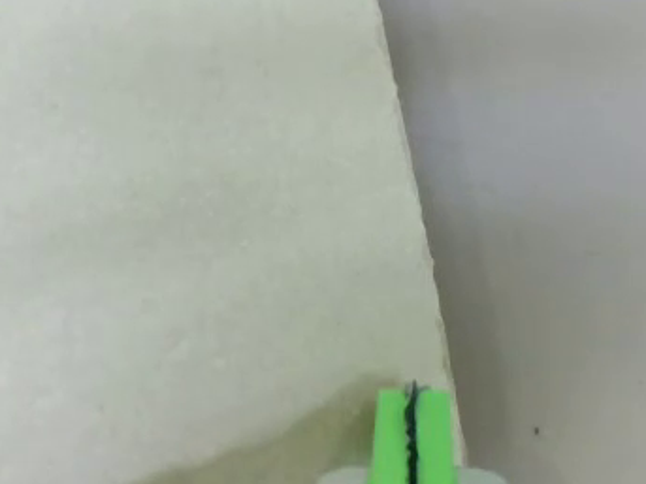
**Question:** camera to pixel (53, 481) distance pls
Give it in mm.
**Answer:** 128

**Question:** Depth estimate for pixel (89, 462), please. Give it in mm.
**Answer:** 130

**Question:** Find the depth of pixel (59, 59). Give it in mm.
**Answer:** 120

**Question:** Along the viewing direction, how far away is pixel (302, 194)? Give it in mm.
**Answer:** 140

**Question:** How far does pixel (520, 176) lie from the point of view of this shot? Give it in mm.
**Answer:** 185

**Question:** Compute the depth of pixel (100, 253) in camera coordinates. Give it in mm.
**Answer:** 127

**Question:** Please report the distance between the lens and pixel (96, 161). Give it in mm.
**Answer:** 125

